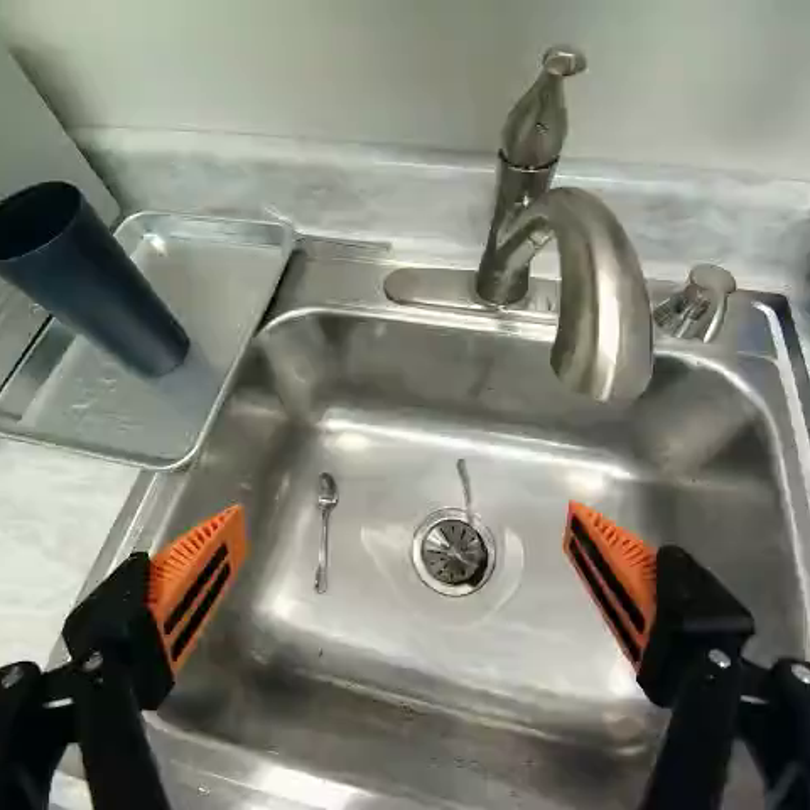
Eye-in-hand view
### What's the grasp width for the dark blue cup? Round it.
approximately 0.08 m

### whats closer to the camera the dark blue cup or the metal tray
the dark blue cup

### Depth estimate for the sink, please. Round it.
approximately 0.50 m

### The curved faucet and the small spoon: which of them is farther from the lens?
the small spoon

